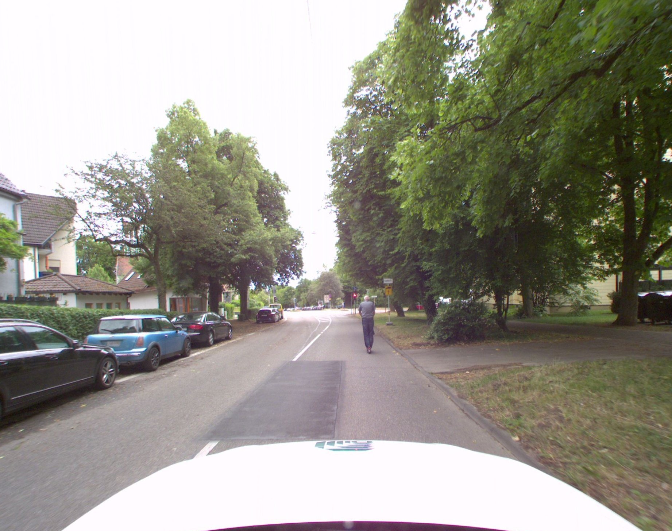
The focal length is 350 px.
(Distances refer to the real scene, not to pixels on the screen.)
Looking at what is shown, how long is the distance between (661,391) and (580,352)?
187 inches

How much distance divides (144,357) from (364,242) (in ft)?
40.2

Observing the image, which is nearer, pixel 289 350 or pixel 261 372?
pixel 261 372

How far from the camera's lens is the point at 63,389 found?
560cm

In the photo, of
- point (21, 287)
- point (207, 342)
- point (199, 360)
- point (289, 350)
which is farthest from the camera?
point (21, 287)

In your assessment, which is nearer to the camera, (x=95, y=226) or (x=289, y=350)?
(x=289, y=350)

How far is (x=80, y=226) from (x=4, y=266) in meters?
3.57

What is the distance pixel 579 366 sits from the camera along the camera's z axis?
7013mm

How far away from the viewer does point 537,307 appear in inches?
896

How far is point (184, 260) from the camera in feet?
71.0

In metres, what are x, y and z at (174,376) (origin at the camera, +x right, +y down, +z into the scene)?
(-3.75, 2.55, 8.01)

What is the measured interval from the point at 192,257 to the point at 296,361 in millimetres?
14809

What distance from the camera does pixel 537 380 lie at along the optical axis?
18.7ft

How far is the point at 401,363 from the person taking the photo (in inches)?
362

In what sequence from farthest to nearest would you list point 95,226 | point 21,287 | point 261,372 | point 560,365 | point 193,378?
point 21,287 > point 95,226 > point 261,372 > point 193,378 > point 560,365

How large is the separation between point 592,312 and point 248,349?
2357 cm

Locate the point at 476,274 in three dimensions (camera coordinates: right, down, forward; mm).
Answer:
(5159, 360, 12984)

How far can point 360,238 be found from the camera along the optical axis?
18.2 m

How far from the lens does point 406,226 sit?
13.9 metres

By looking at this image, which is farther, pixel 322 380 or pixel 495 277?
pixel 495 277

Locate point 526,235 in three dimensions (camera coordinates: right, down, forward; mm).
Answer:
(6620, -993, 12461)

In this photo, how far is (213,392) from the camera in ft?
20.6

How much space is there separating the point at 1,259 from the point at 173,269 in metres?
8.41
